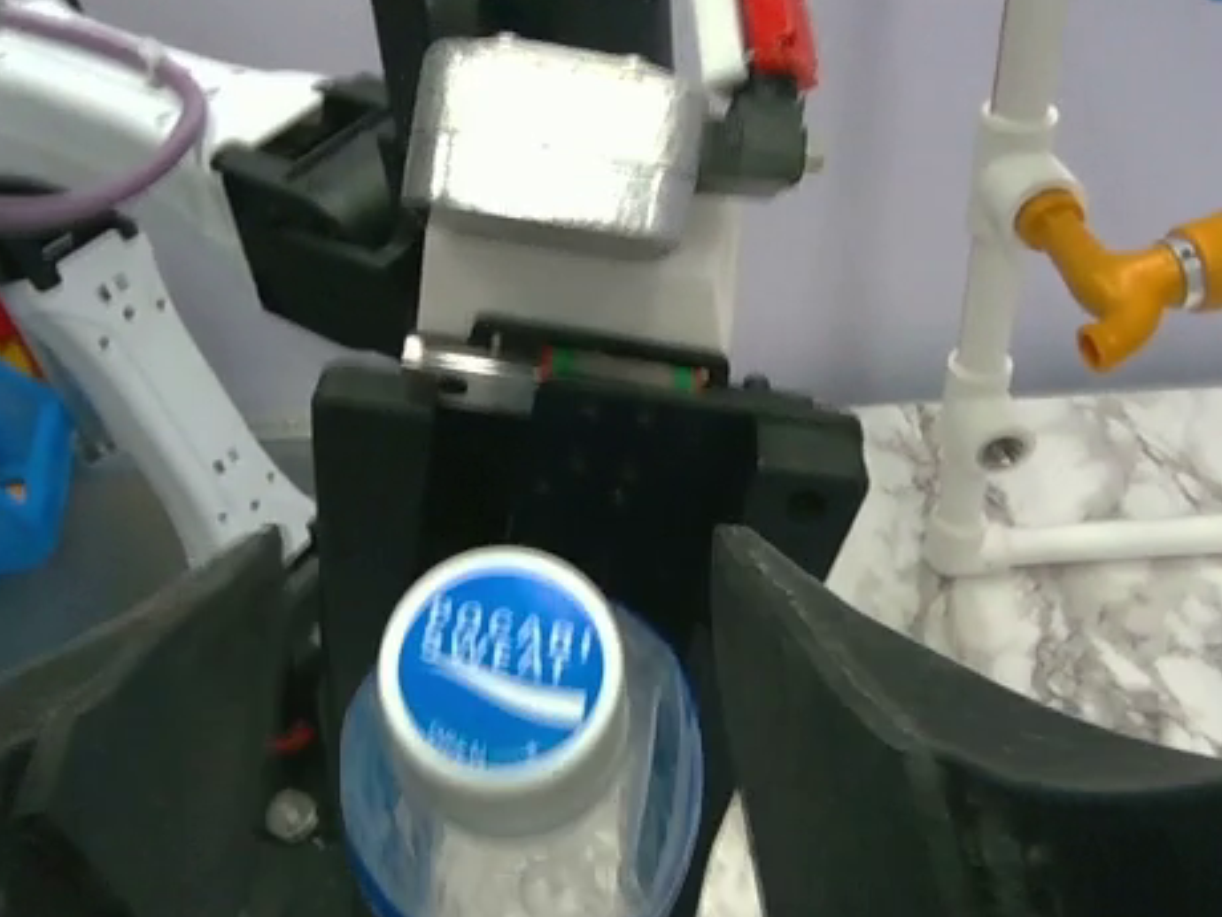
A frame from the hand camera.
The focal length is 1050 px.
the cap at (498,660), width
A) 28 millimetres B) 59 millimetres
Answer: A
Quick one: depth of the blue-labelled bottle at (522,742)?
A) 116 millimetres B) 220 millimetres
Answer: A
